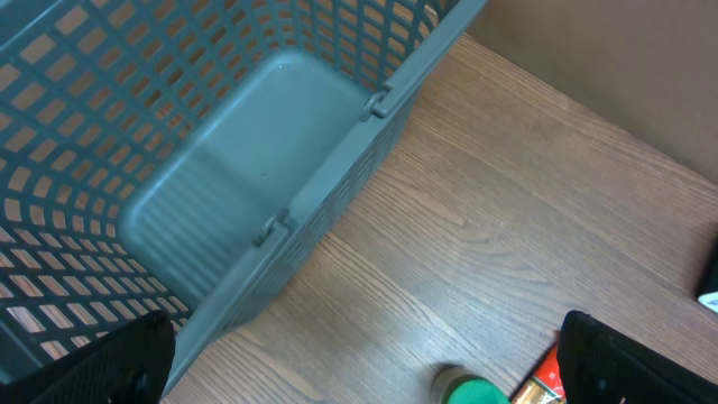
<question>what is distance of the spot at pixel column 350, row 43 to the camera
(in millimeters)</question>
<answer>456 millimeters.</answer>
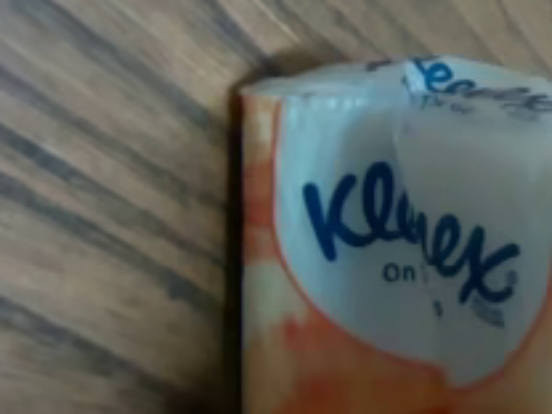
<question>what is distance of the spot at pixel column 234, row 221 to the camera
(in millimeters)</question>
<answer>99 millimeters.</answer>
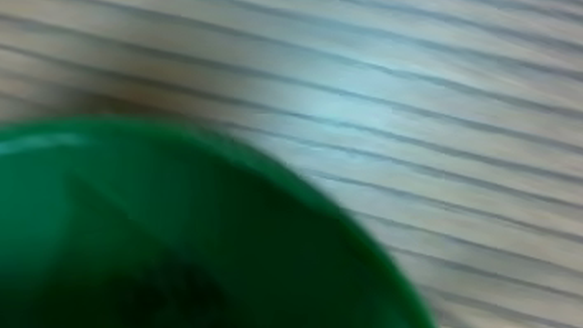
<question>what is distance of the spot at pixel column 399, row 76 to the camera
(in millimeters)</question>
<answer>132 millimeters.</answer>
